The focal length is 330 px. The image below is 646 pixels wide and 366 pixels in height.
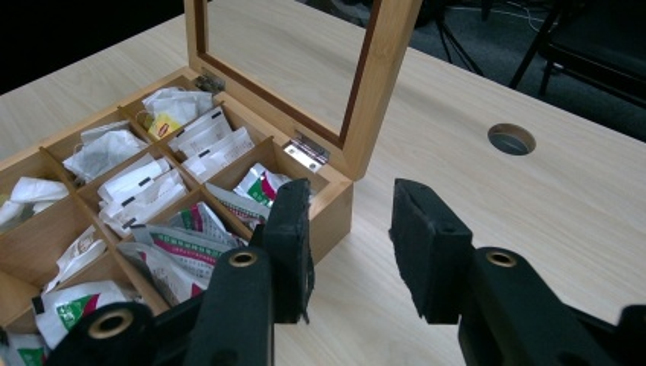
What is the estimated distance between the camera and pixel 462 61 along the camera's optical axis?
1.50 m

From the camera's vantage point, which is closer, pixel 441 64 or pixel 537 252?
pixel 537 252

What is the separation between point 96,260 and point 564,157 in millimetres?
431

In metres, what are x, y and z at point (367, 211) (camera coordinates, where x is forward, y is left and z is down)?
(0.317, -0.044, 0.027)

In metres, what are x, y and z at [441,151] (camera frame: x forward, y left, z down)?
(0.358, -0.129, -0.033)

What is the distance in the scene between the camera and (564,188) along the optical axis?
0.32 m

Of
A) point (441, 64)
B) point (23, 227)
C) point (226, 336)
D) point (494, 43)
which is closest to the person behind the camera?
point (226, 336)

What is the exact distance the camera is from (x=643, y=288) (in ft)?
0.86

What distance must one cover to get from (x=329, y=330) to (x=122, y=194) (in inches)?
7.62

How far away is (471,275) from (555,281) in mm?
263

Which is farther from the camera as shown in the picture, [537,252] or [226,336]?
[537,252]

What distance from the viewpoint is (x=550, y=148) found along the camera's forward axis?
1.167 feet

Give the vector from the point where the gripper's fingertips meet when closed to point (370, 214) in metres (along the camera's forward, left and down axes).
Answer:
(0.202, -0.037, 0.024)

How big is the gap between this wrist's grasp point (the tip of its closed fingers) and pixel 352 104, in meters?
0.12

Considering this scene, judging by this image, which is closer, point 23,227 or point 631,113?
point 23,227

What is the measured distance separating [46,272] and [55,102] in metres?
0.28

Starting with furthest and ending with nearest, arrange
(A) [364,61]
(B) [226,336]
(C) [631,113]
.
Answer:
(C) [631,113], (A) [364,61], (B) [226,336]

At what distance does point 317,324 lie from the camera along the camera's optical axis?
25.6 centimetres

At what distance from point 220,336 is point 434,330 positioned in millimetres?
240

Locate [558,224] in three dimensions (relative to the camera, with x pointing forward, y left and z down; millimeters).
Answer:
(300, -215, 39)

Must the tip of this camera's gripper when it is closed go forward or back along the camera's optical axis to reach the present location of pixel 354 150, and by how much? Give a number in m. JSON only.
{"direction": "forward", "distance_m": 0.124}

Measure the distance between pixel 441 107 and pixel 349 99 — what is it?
0.22 metres

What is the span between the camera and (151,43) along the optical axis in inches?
20.32

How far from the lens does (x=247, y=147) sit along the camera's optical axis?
0.974ft

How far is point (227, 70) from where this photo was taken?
30.8 centimetres

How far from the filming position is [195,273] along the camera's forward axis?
219mm

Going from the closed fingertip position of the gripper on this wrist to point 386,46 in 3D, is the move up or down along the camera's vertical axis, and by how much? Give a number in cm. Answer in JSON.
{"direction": "up", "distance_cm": 8.4}
